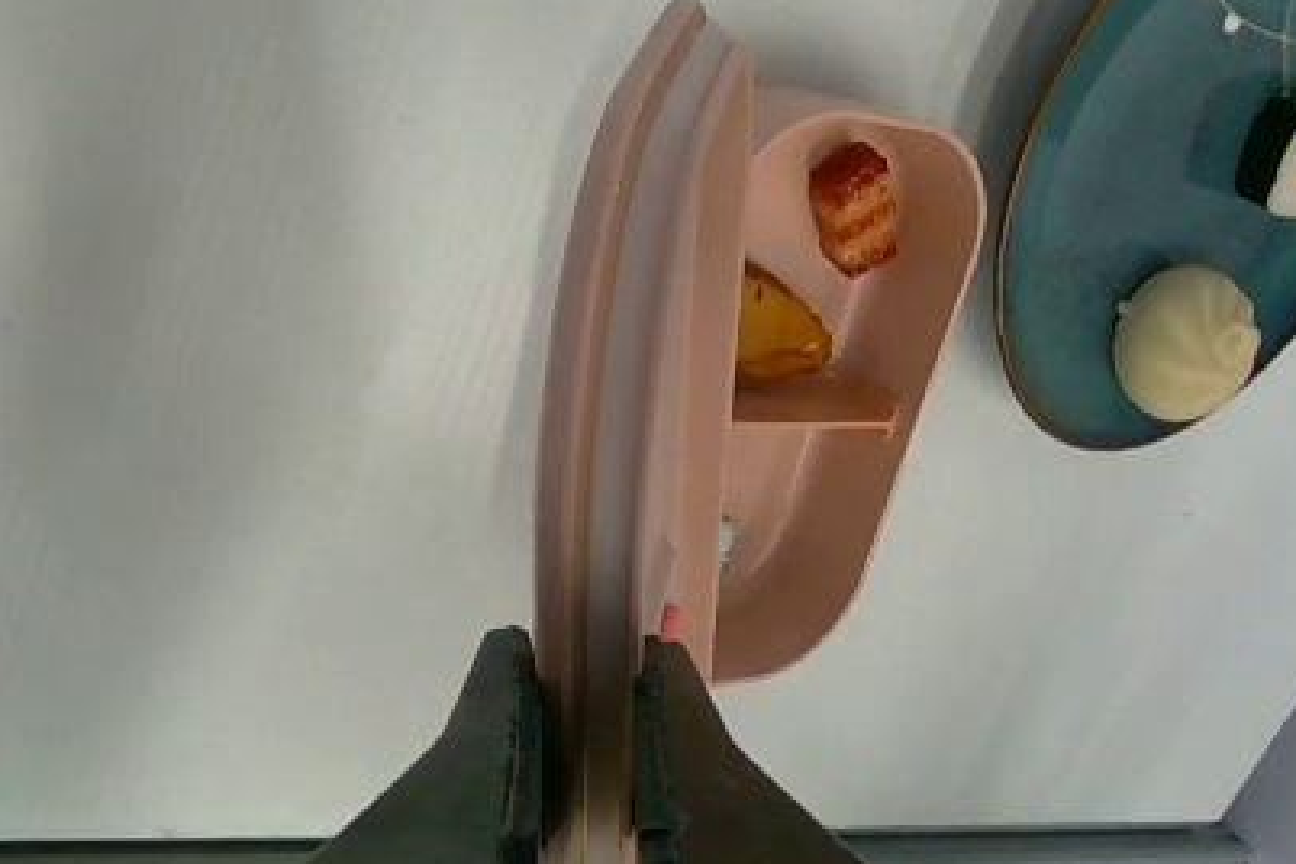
(1) The beige dumpling located at (1184, 353) stays put while the lid located at (639, 362) is moved to it. Is that move closer to the camera or farther from the camera? Answer in JSON.
Solution: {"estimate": "farther"}
(2) Taking the lid located at (639, 362) as the fixed target, in which direction, right or left, must the beige dumpling located at (1184, 353) travel within the frame? Answer in JSON.
Solution: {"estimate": "left"}
(3) Would the beige dumpling located at (1184, 353) turn out narrow enough for fingers spreading to 5 inches? Answer in JSON.
Solution: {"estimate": true}
